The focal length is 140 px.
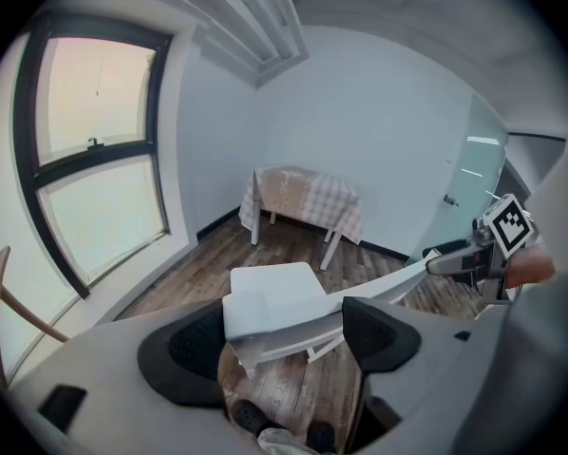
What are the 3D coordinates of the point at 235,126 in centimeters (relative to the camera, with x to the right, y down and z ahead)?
(-49.7, -101.6, 124.5)

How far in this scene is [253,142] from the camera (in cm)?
158.0

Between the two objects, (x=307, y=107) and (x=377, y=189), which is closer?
(x=307, y=107)

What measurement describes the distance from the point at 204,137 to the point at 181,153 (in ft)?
0.900

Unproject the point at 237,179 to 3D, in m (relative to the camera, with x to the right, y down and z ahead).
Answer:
(-0.556, -0.585, 1.648)

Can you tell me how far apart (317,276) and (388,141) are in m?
1.550

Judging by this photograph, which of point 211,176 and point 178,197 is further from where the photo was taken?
point 211,176

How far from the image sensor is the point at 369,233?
5.375ft

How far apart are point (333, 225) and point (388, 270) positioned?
105.4 centimetres

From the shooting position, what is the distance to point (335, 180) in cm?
125.6

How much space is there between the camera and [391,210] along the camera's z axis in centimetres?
143.4

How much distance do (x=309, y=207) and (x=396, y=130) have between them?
4.219 ft

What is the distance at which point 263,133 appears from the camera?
1495mm

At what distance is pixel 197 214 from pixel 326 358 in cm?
147.1

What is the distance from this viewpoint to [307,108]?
4.096 ft

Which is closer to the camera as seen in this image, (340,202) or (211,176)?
(340,202)

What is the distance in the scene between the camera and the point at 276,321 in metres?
0.070

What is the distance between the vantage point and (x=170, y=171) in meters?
0.853

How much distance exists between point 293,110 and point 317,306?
1.785 m

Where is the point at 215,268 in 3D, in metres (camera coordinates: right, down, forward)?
(-0.563, 0.332, 1.087)

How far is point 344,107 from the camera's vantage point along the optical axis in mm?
1140

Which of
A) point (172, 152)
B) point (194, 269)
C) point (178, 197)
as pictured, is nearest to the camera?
point (172, 152)

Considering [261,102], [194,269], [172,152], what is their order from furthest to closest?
[261,102]
[194,269]
[172,152]
